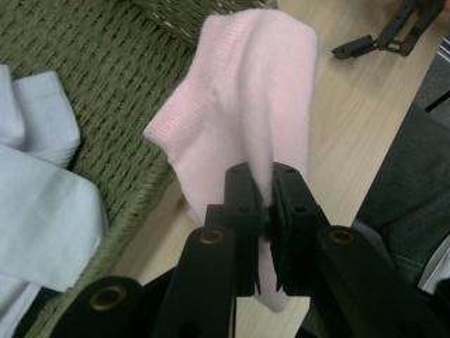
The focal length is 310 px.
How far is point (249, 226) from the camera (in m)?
0.080
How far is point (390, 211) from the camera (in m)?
0.427
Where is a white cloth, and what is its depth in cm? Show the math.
Position in the image: (20, 220)
Edge pixels: (18, 80), (18, 320)
Size in pixels = 320 − 80 = 240 px
Actual size ≈ 18.2 cm
Distance from the camera = focal length × actual size / size in pixels = 310 × 18.2 / 240 = 23.5 cm
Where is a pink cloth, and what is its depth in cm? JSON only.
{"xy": [231, 120], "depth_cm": 13.1}
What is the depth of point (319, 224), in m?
0.079
